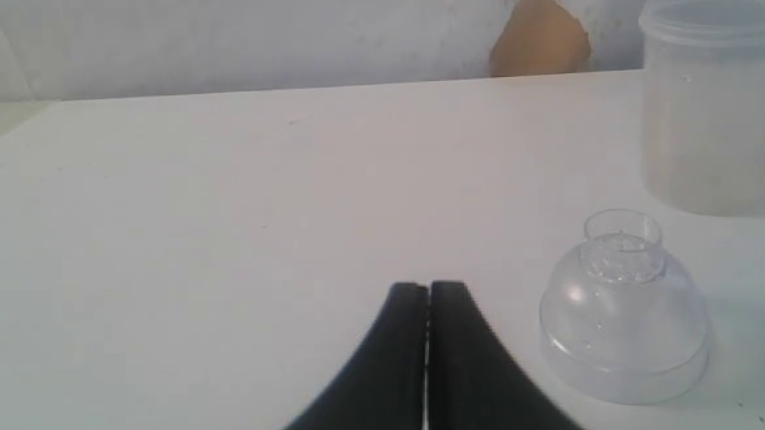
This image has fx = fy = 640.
Query: Along the tool's pointing axis, how far past the tip is the frosted plastic tub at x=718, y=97? In mm, please. Roughly is fine. Tell me briefly.
Result: Close to 301 mm.
Query: What lateral correction lines the TCP up with the frosted plastic tub? In mm, please. Roughly is fine. Tell me briefly.
Result: Roughly 192 mm to the right.
